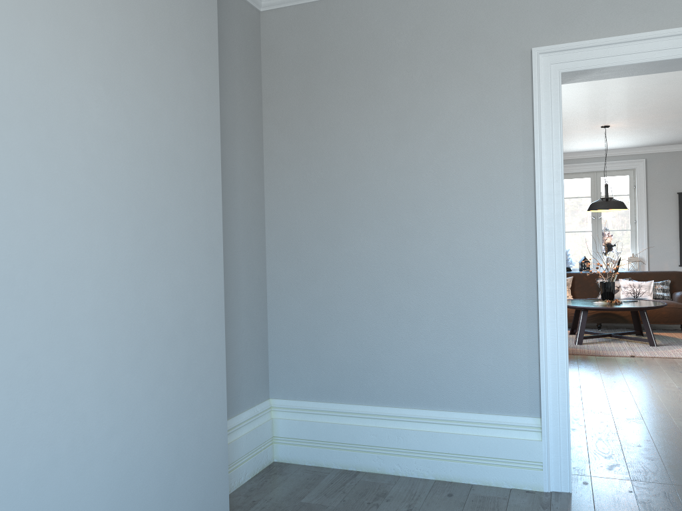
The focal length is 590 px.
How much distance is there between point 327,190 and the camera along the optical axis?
3.36 m

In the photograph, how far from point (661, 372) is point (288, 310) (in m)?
4.02

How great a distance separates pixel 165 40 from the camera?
7.25 feet

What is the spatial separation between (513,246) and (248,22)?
6.36ft

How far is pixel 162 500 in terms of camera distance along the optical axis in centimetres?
213

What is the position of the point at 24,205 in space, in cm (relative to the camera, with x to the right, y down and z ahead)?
(-87, -13, 161)

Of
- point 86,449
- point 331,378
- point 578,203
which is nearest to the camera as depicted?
point 86,449

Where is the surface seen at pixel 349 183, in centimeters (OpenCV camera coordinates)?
(5, -38, 331)

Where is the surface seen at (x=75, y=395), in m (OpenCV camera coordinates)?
(-0.79, 0.43, 1.77)

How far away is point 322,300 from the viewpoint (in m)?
3.38

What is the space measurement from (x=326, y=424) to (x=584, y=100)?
4621 millimetres

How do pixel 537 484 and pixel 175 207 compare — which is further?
pixel 537 484

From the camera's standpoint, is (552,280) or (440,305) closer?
(552,280)

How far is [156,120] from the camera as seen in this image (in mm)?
2151

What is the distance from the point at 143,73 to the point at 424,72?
5.26 feet

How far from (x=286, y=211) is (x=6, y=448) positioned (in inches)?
83.6

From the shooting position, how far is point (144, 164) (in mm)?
2084

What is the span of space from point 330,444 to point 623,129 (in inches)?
252

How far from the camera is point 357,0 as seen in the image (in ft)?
10.8

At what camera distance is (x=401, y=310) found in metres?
3.21

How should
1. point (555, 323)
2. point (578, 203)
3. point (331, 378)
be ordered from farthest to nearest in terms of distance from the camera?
point (578, 203) > point (331, 378) > point (555, 323)

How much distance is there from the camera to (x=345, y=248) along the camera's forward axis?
3.32 m

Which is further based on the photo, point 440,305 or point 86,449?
point 440,305
